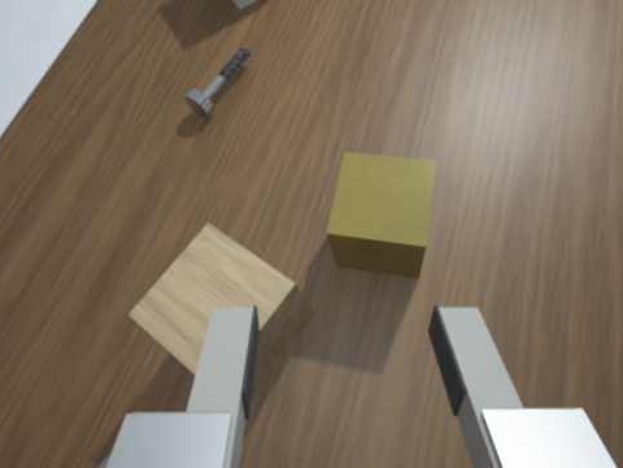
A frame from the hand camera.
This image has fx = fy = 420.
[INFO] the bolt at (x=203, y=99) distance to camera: 0.206 metres
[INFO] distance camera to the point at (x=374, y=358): 0.154 metres
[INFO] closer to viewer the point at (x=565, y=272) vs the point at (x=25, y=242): the point at (x=565, y=272)
